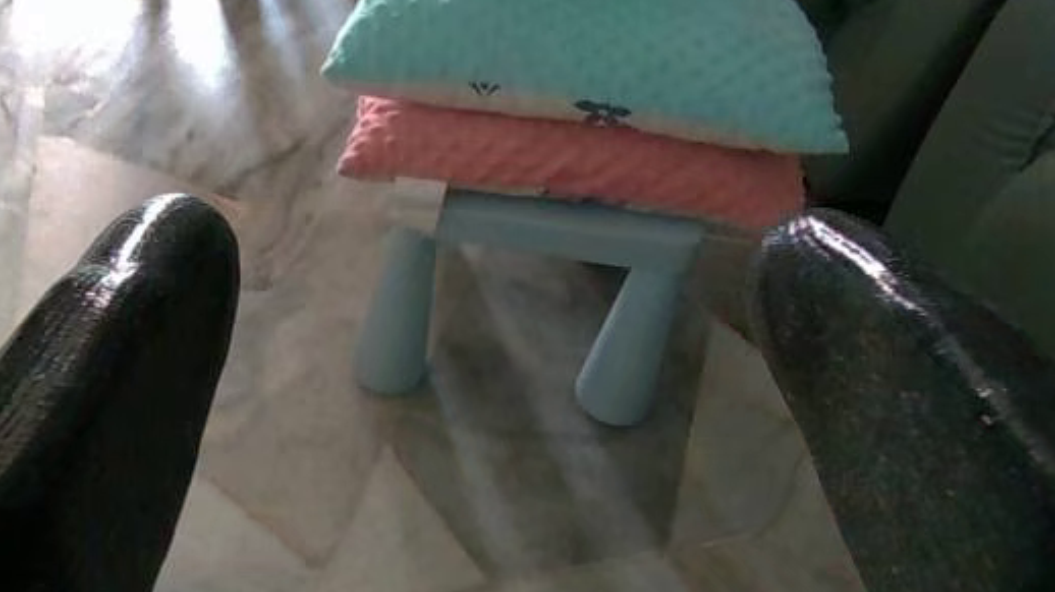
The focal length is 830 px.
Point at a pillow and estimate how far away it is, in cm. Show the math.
Location: (469, 21)
Opposite edges: (357, 6), (827, 72)
Size in the image = sqrt((827 - 357)^2 + (72 - 6)^2) = 475 px
Actual size: about 42.9 cm
Depth = focal length * actual size / size in the image = 830 * 42.9 / 475 = 75.0 cm
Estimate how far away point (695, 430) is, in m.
0.996
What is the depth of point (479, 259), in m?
1.159
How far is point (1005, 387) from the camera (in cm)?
6.6
